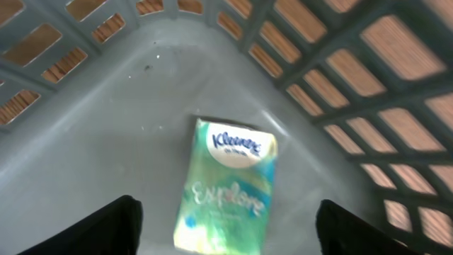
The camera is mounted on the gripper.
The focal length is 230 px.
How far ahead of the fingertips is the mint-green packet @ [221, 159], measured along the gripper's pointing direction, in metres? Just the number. 0.048
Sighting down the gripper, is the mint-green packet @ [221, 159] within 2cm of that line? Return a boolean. true
